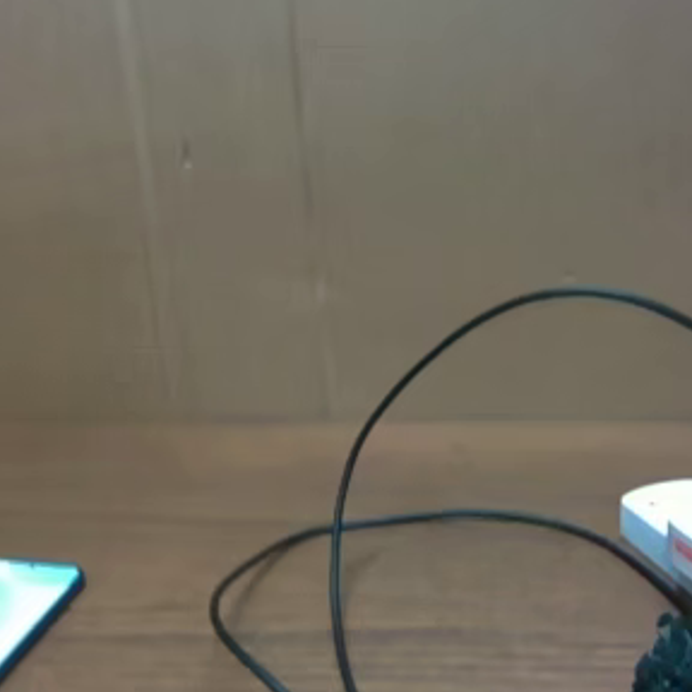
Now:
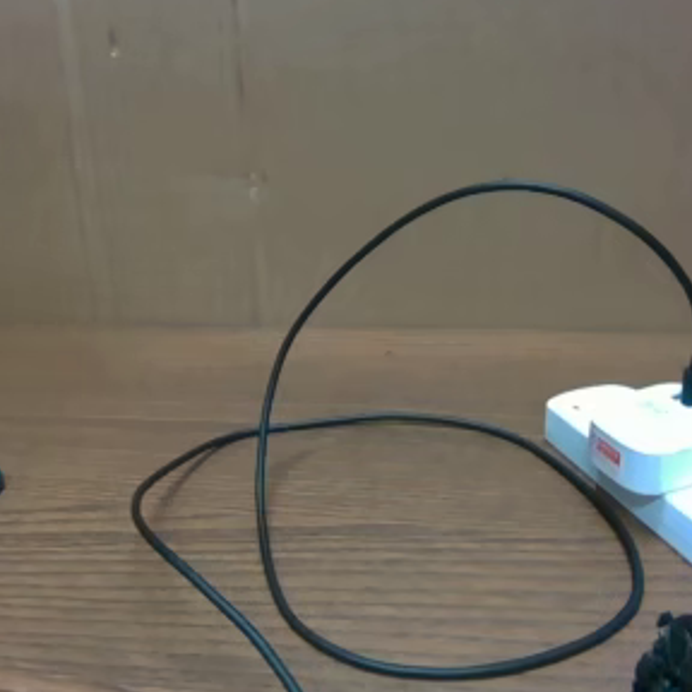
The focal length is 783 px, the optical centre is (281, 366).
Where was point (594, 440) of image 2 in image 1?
[673, 540]
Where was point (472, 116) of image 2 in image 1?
[532, 215]
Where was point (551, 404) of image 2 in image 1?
[626, 501]
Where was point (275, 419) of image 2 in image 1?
[347, 517]
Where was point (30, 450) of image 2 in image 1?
[109, 548]
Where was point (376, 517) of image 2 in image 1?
[451, 620]
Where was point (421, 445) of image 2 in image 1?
[494, 543]
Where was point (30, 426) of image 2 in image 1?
[108, 524]
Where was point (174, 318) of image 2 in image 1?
[244, 413]
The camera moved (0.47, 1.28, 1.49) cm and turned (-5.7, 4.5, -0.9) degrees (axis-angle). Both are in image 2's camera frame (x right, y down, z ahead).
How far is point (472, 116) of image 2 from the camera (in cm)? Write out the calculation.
Same point in image 1: (532, 215)
Lens distortion: small
Without the rotation = (532, 215) rotated by (5.7, -4.5, 0.9) degrees = (474, 140)
Disparity in y = 140 − 116 = 24 px
Pixels from centre = 140 − 366 = -226 px
Depth = (focal length × move down − pixels from centre × move ahead) ÷ disparity = (783 × 1.28 − (-226) × 1.49) ÷ 24 = (1002.24 − (-336.74)) ÷ 24 = 1338.98 ÷ 24 = 55.8 cm
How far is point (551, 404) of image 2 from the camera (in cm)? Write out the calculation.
Same point in image 1: (626, 501)
Lens distortion: small
Without the rotation = (626, 501) rotated by (5.7, -4.5, 0.9) degrees = (550, 424)
Disparity in y = 424 − 404 = 20 px
Pixels from centre = 424 − 366 = 58 px
Depth = (focal length × move down − pixels from centre × move ahead) ÷ disparity = (783 × 1.28 − 58 × 1.49) ÷ 20 = (1002.24 − 86.42) ÷ 20 = 915.82 ÷ 20 = 45.8 cm
